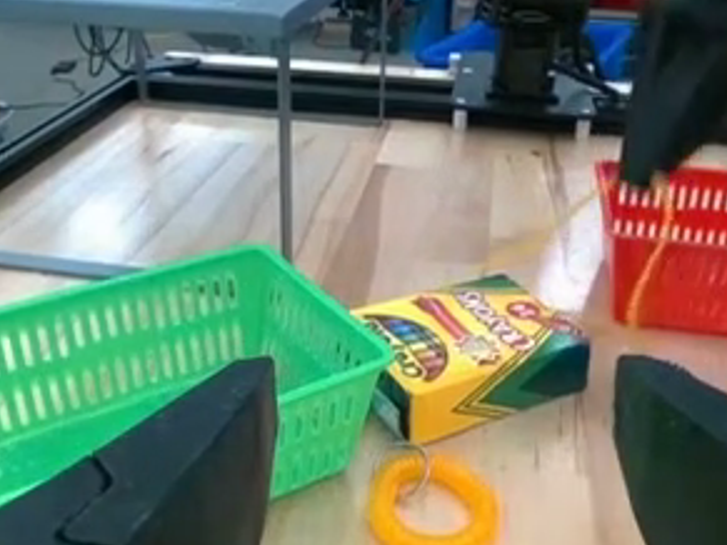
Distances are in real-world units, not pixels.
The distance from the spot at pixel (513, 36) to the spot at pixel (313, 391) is 49.8 cm.
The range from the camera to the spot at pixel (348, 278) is 47.1 cm.
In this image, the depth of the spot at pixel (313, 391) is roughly 28.4 cm.
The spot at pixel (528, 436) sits 35.0 cm from the camera.
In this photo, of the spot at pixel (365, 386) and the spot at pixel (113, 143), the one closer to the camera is the spot at pixel (365, 386).
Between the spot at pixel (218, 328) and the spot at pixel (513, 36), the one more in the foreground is the spot at pixel (218, 328).
